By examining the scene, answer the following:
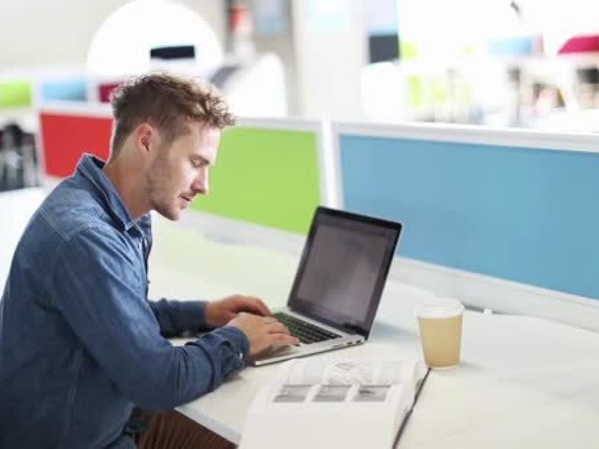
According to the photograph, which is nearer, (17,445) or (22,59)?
(17,445)

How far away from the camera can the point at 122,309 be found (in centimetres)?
168

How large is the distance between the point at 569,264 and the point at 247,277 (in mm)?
895

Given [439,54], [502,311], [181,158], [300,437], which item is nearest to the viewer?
[300,437]

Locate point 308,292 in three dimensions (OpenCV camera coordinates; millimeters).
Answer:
(18, 146, 2299)

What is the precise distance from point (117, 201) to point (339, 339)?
521 mm

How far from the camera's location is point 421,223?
8.04 ft

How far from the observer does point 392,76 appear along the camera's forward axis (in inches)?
446

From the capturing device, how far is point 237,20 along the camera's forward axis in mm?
11796

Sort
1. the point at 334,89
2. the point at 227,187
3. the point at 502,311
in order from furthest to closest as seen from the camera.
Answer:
1. the point at 334,89
2. the point at 227,187
3. the point at 502,311

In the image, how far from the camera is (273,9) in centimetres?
1073

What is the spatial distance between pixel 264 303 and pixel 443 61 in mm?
10042

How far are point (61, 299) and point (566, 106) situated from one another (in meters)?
10.1

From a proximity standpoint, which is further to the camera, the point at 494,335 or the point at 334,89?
the point at 334,89

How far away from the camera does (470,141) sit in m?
2.26

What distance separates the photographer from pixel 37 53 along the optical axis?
10856 mm

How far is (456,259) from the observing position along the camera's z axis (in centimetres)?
236

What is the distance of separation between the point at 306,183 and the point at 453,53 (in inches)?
382

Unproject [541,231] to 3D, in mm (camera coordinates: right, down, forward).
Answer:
(486, 14, 2139)

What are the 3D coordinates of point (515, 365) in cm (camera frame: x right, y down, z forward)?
(38, 25, 186)

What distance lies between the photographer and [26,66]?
10801 mm

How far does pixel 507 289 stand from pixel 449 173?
11.4 inches

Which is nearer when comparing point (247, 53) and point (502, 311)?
point (502, 311)
